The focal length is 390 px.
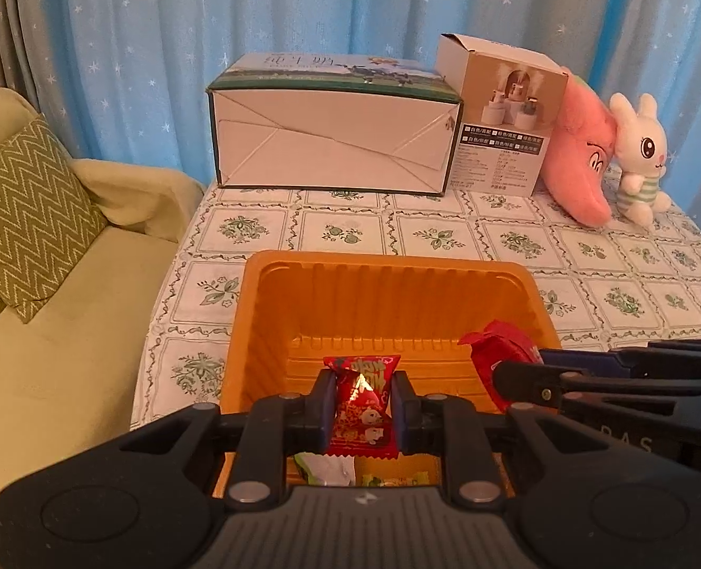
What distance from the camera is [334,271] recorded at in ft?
0.907

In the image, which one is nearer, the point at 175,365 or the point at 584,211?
the point at 175,365

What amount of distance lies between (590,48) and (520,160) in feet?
1.029

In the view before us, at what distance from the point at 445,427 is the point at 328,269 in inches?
7.89

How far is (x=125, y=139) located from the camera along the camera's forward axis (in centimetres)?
90.1

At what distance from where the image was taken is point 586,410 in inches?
4.48

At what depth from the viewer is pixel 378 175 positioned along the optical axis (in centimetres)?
44.2

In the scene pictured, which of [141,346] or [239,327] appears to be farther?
[141,346]

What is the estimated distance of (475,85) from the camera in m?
0.385

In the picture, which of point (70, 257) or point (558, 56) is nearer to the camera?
point (558, 56)

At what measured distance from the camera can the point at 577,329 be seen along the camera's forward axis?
328 millimetres

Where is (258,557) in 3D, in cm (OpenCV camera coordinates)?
(-1.3, 3.9, 4.5)

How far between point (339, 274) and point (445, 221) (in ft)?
0.654

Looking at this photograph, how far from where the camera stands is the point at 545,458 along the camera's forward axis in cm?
6.6

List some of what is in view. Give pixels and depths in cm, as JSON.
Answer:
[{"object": "desk", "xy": [613, 267], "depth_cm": 39.7}, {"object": "small product box", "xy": [502, 125], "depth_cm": 41.7}, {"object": "red patterned candy packet", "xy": [362, 404], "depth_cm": 13.4}, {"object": "green-and-white wrapper", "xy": [325, 470], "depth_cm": 21.1}, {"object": "orange tray", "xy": [270, 320], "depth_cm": 26.9}, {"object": "white carton", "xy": [333, 130], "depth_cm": 40.2}]

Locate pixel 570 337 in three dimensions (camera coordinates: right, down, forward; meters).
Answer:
(0.203, 0.050, 0.322)

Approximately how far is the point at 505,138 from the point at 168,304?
411mm

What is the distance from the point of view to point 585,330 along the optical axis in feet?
1.074
